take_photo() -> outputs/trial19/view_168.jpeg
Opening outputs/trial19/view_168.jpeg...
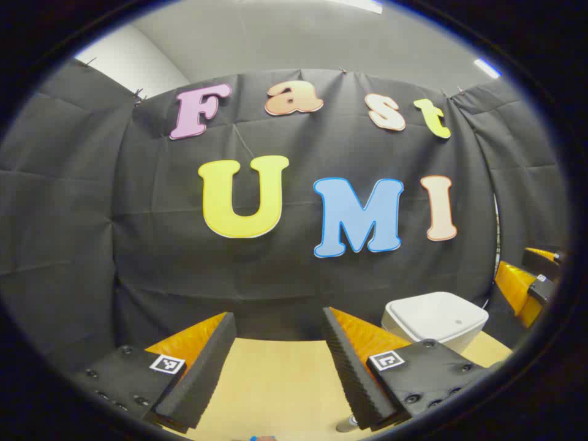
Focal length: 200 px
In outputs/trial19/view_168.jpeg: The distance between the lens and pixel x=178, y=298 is 22 inches.
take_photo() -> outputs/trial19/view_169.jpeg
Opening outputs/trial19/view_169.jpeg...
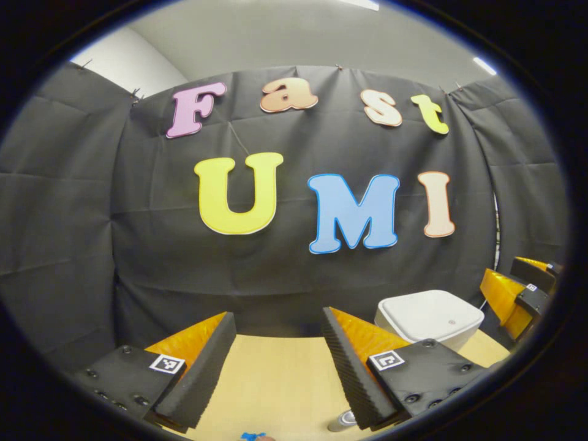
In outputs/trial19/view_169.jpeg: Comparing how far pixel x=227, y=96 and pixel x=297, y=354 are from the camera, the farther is pixel x=227, y=96.
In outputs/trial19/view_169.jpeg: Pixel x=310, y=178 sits 26 inches from the camera.
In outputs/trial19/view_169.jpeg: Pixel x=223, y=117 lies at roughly 27 inches from the camera.
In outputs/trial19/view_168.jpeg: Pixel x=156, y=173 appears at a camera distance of 23 inches.
